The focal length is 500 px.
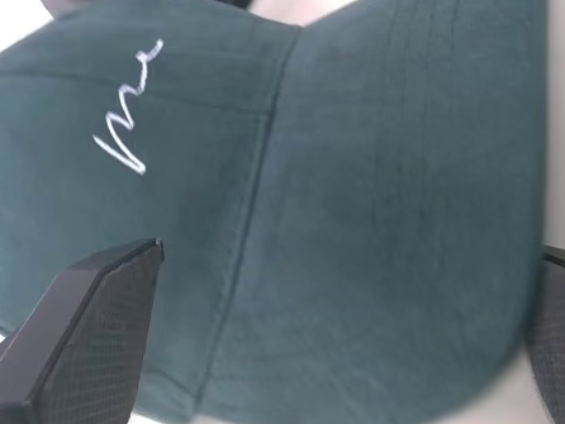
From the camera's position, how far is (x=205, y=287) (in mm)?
139

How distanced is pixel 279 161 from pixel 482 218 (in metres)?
0.062

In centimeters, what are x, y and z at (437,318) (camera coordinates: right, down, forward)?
(3.1, 2.1, 9.9)

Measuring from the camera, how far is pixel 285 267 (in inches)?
4.90

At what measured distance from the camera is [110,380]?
7.5 centimetres

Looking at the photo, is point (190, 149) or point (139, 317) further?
point (190, 149)

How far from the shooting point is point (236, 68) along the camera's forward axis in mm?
159

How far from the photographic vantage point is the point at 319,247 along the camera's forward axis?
0.119 meters

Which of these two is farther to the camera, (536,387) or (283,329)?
(283,329)

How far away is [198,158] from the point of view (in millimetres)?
146

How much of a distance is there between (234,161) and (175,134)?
0.066ft

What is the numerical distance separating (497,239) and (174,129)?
0.097 m

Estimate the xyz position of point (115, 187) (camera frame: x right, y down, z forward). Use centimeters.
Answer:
(-4.9, -0.7, 14.8)

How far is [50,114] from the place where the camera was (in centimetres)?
15.6

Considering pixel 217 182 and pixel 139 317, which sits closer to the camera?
pixel 139 317

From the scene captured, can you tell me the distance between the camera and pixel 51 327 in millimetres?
65

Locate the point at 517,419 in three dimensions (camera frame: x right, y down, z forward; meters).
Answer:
(0.043, 0.038, 0.090)

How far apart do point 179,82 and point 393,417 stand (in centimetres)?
11.1

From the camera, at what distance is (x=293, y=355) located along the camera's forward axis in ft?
0.395

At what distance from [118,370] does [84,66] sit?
11.4 cm

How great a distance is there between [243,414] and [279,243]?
0.050 metres
